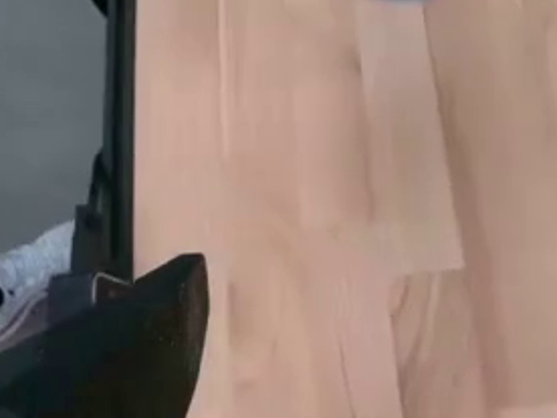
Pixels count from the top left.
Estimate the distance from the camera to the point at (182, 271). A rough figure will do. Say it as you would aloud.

one hundred millimetres

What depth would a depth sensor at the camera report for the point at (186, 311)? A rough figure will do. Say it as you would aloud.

ninety-seven millimetres

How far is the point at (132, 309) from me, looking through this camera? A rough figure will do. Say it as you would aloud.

eighty-six millimetres

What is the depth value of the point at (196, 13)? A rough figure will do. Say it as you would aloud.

four hundred fifty-six millimetres

